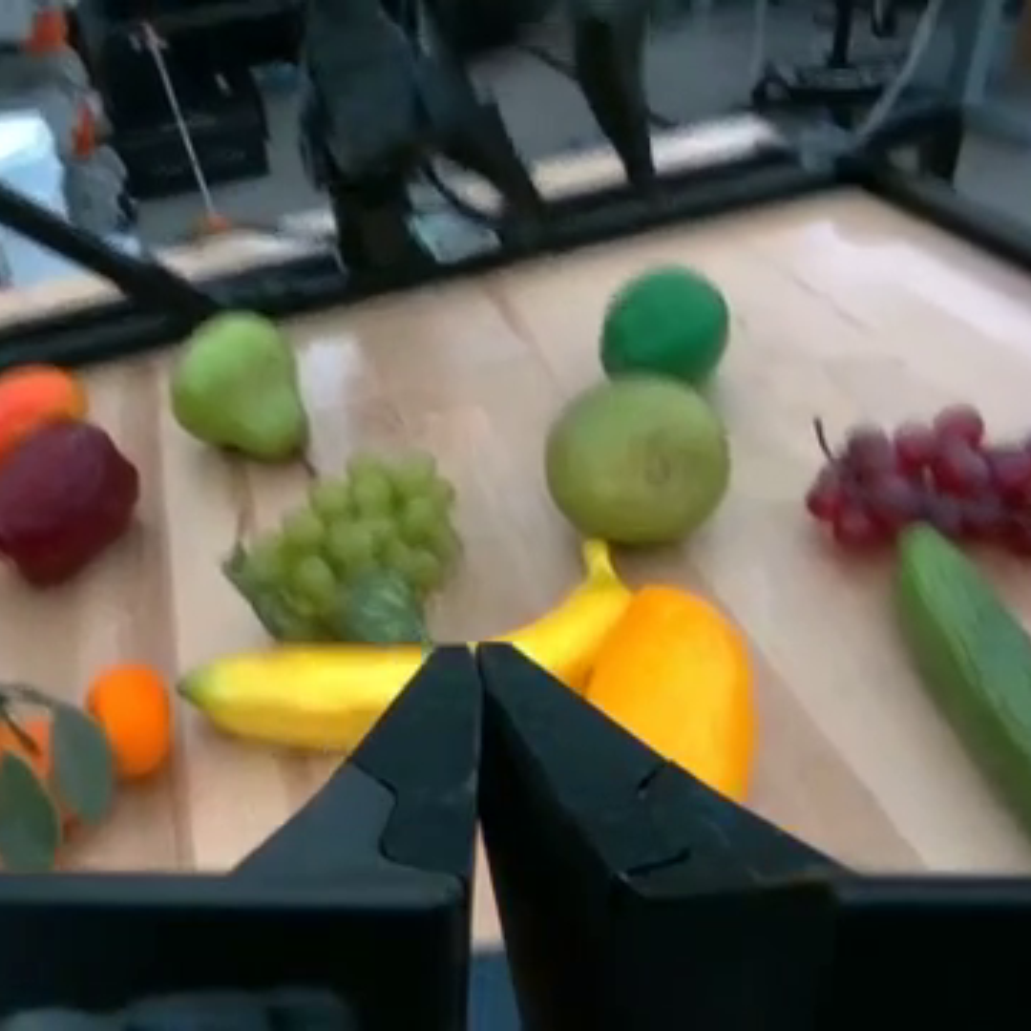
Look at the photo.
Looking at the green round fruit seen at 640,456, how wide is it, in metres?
0.078 m
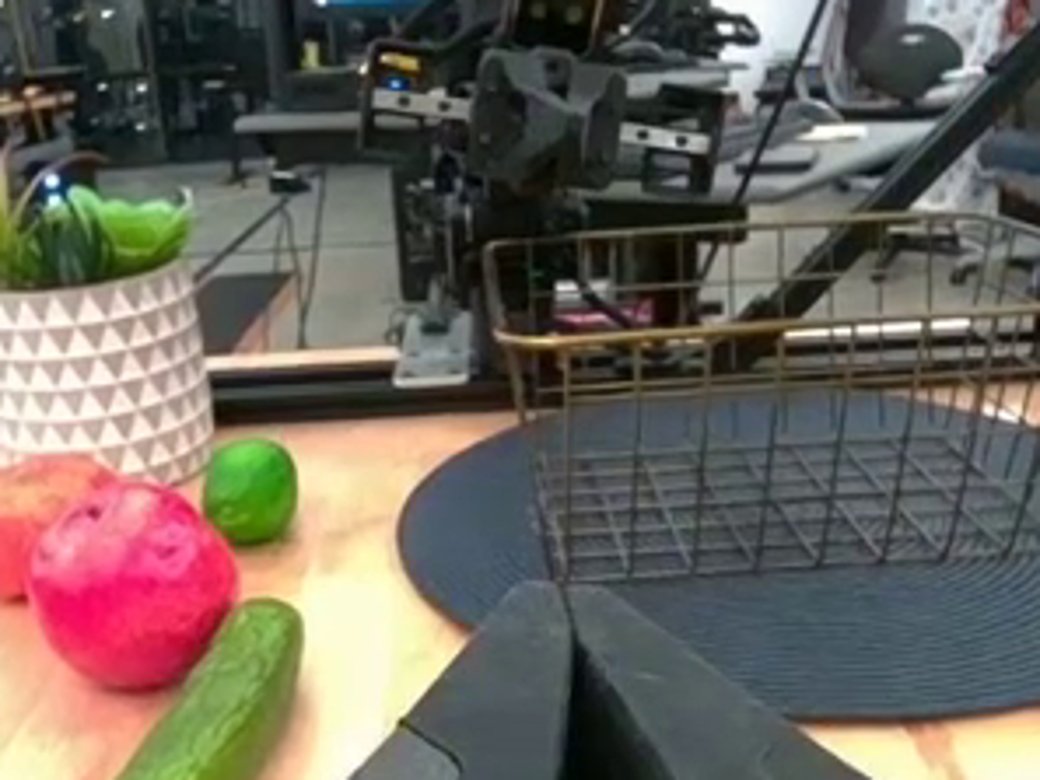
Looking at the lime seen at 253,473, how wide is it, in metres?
0.045 m
